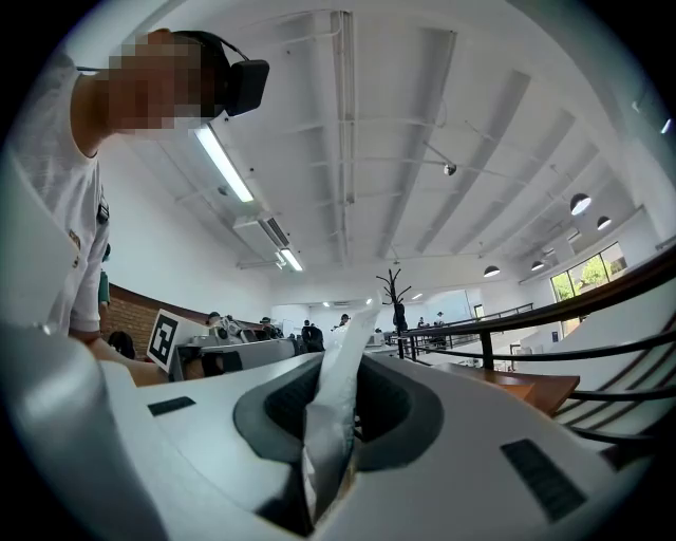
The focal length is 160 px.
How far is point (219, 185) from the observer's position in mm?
2050

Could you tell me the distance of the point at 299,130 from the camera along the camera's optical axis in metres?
1.98

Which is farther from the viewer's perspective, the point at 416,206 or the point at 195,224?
the point at 416,206

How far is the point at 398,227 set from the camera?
4.47m

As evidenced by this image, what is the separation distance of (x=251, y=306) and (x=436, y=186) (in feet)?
21.11

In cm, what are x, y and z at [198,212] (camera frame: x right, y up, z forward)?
(-320.3, 143.4, 280.8)

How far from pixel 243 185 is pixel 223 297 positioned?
3.02 meters

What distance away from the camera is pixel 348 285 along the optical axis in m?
6.13

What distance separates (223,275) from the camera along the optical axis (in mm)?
3798

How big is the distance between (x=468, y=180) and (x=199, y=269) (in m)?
6.77

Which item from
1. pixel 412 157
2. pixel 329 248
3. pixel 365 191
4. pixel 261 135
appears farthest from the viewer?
pixel 329 248

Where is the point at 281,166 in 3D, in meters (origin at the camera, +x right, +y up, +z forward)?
(-1.064, 2.033, 2.540)

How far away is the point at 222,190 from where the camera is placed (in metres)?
2.10

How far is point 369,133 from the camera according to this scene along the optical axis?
7.207 feet

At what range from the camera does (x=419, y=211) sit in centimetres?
414.5

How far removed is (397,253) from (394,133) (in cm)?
435.4

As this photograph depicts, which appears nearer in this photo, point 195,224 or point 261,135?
point 261,135

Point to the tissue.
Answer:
(335, 407)
